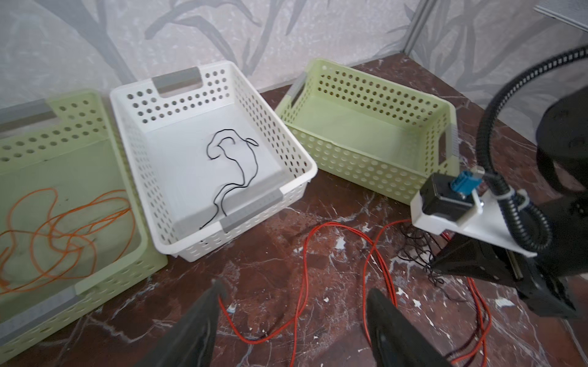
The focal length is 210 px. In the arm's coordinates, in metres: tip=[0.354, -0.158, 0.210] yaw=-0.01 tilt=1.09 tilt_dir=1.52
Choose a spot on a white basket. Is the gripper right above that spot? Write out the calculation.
White basket: pixel (168, 127)
Going straight down, the gripper lands at: (277, 327)
Gap right in the image ≈ -0.224 m
Gap up in the image ≈ 0.304 m
Image right, in the arm's axes = (cos(yaw), sin(yaw)) = (cos(-0.01), sin(-0.01)) = (1.000, -0.010)
Image up, in the arm's axes = (-sin(yaw), cos(yaw)) = (0.010, 1.000)
Move = gap right * image right + gap up * image up = -0.224 * (1.000, -0.010) + 0.304 * (0.010, 1.000) = (-0.221, 0.306) m
New position = tip + move = (0.354, -0.158) + (-0.221, 0.306) = (0.133, 0.148) m
Length of the move = sqrt((-0.221)^2 + 0.306^2) = 0.377 m
Lined up (within 0.02 m)? 0.377 >= 0.02, so no
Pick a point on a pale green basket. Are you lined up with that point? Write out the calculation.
Pale green basket: pixel (376, 131)
Going straight down, the gripper lands at: (277, 327)
Gap right in the image ≈ 0.207 m
Gap up in the image ≈ 0.337 m
Image right, in the arm's axes = (cos(yaw), sin(yaw)) = (cos(-0.01), sin(-0.01)) = (1.000, -0.010)
Image up, in the arm's axes = (-sin(yaw), cos(yaw)) = (0.010, 1.000)
Move = gap right * image right + gap up * image up = 0.207 * (1.000, -0.010) + 0.337 * (0.010, 1.000) = (0.210, 0.335) m
New position = tip + move = (0.354, -0.158) + (0.210, 0.335) = (0.564, 0.177) m
Length of the move = sqrt(0.210^2 + 0.335^2) = 0.395 m
Lined up (within 0.02 m)? 0.395 >= 0.02, so no
